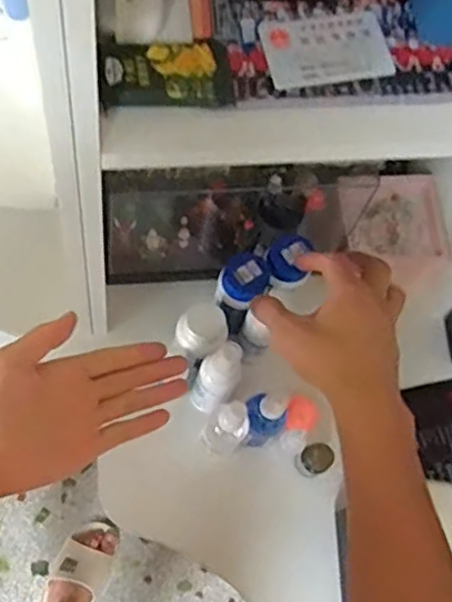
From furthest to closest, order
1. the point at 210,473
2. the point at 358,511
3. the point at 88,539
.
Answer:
the point at 88,539 → the point at 210,473 → the point at 358,511

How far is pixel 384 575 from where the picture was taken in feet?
1.314

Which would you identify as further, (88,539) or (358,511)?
(88,539)

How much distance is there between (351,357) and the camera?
472 mm

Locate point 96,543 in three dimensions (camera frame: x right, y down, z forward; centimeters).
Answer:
(-26.5, 50.0, 130.0)

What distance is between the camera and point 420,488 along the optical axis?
1.403ft

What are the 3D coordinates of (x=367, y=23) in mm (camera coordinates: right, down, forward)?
(95, -192, 513)

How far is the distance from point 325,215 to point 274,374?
187 millimetres

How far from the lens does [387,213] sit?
2.616ft

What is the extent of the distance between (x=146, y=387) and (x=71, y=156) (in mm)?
188

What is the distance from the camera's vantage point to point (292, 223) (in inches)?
28.69

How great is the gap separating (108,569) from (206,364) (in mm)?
863

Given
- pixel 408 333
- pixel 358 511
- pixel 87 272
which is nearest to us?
pixel 358 511

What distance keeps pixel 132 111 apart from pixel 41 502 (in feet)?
3.663

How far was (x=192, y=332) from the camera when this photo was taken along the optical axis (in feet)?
2.190

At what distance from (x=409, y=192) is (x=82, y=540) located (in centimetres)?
92.4

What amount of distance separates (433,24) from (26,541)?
1.206 metres

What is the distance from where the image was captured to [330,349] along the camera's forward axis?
18.78 inches

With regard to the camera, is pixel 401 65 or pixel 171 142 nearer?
pixel 171 142

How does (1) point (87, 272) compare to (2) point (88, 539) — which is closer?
(1) point (87, 272)

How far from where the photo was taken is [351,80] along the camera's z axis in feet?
1.606

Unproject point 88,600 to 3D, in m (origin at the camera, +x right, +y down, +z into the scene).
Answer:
(-0.269, 0.591, 1.233)

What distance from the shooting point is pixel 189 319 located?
667mm
